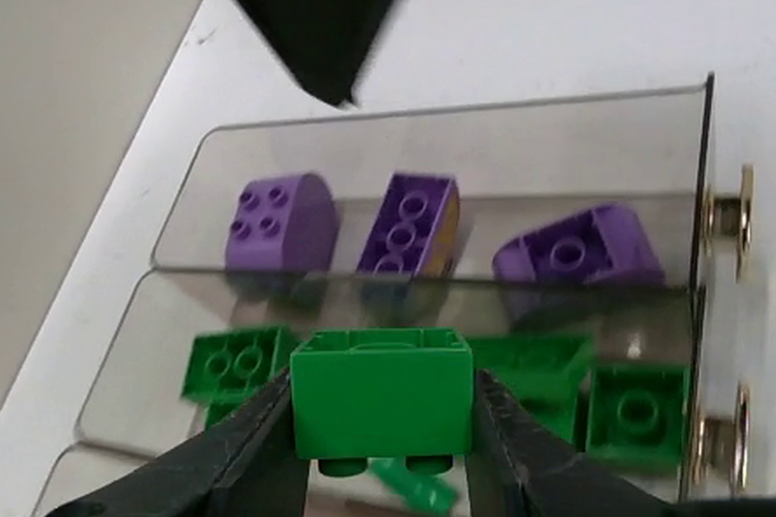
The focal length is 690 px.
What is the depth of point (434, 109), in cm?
36.1
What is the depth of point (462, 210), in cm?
32.3
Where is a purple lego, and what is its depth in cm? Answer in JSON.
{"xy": [285, 224], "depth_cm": 30.7}
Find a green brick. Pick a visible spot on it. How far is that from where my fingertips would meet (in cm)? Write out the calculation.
Where the fingertips would meet: pixel (385, 383), depth ≈ 14.9 cm
Green brick: pixel (638, 399), depth ≈ 23.0 cm
Ahead = object depth − fingertip depth = 23.0 − 14.9 = 8.1 cm
Right of the fingertips ≈ 8.2 cm
Down from the fingertips ≈ 1.4 cm
Total distance = √(ahead² + right² + down²) = √(8.1² + 8.2² + 1.4²) = 11.6 cm
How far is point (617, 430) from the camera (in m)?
0.230
